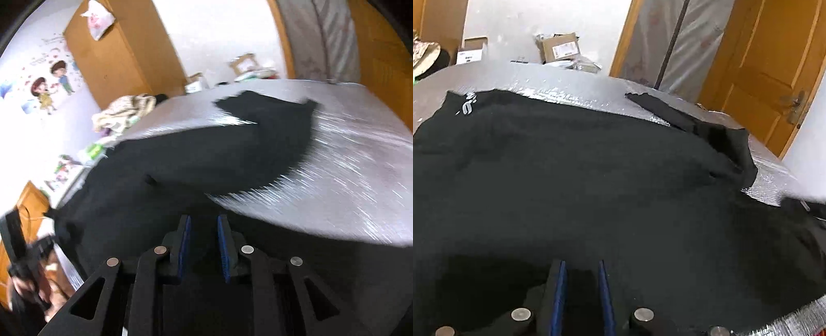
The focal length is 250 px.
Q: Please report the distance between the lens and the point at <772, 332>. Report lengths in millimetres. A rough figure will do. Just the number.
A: 145
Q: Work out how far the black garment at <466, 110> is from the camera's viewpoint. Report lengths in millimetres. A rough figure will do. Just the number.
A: 238
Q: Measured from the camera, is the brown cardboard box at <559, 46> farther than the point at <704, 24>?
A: no
